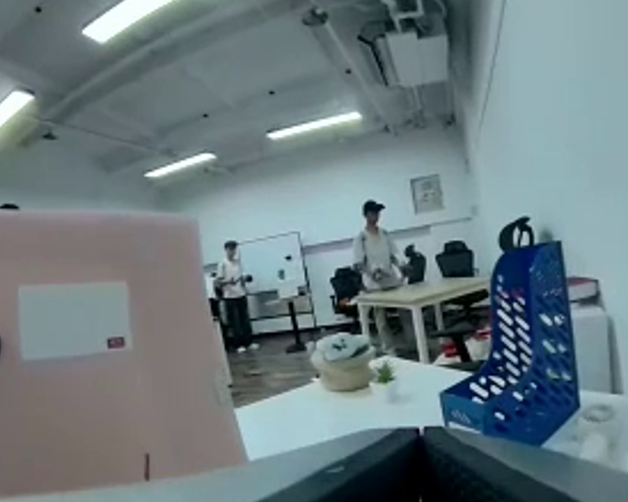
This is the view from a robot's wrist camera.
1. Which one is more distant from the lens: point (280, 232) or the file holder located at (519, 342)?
Point (280, 232).
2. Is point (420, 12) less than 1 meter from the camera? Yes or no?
No.
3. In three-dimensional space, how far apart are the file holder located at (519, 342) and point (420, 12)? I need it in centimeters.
260.7 centimeters.
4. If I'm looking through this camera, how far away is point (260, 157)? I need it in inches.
239.6 inches.
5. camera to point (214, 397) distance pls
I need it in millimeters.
361 millimeters.
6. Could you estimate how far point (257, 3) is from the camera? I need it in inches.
115.2 inches.
